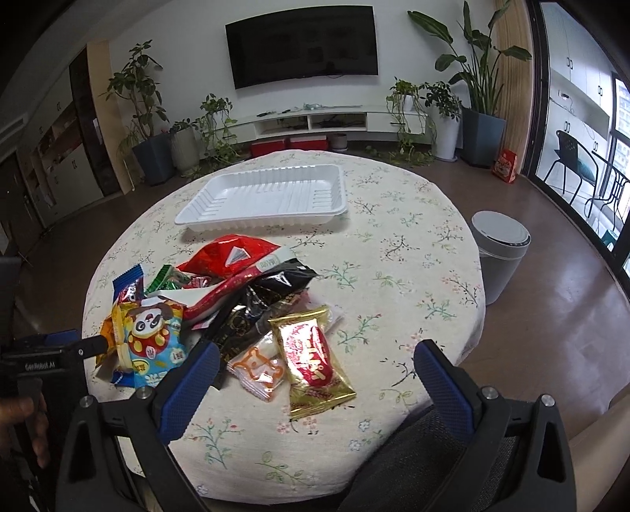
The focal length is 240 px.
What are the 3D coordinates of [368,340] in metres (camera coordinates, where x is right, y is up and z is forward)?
(0.046, -0.059, 0.203)

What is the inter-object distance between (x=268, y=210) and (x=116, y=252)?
1.088 ft

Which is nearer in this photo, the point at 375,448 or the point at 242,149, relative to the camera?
the point at 375,448

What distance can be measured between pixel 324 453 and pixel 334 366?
68mm

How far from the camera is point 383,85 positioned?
1682 millimetres

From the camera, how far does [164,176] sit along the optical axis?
2.078 metres

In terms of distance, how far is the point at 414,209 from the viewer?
1.164 ft

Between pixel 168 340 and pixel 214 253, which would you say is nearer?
pixel 168 340

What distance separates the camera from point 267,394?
16.6cm

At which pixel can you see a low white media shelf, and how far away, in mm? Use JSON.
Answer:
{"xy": [315, 117], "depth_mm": 1878}

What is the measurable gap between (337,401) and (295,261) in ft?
0.428

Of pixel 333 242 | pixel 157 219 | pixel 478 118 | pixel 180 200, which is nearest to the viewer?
pixel 333 242

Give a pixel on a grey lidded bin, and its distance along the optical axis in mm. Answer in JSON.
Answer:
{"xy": [499, 251], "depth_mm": 546}

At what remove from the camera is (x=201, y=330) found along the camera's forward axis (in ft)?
0.669

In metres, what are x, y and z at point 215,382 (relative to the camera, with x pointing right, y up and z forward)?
(-0.086, -0.092, 0.178)

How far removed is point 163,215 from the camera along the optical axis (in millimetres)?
436

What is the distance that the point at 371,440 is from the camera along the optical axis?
0.140m

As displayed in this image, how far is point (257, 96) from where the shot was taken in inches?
71.16

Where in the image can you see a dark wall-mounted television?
[302, 44]

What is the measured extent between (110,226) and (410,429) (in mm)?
2595
